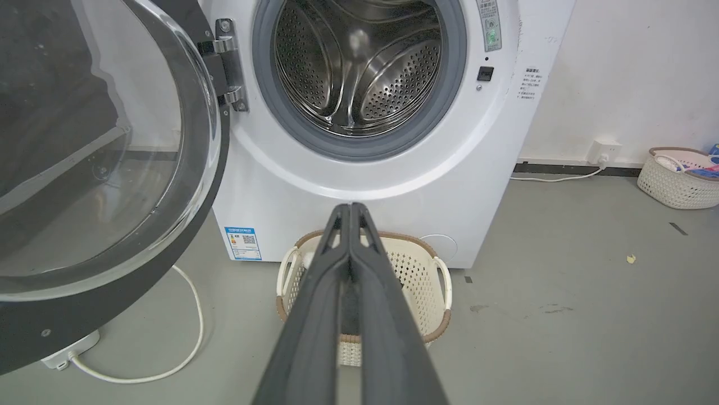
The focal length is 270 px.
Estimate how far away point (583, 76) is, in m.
0.904
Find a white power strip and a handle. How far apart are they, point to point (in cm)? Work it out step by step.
White power strip: pixel (60, 361), depth ≈ 48.6 cm
Handle: pixel (438, 260), depth ≈ 52.7 cm
Gap in the image plane ≈ 75.2 cm
Depth gap = 52.7 − 48.6 = 4.1 cm
Straight-line distance = √(gap in the image plane² + depth gap²) = √(75.2² + 4.1²) = 75.3 cm
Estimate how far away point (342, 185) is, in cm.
55.6
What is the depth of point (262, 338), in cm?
55.2
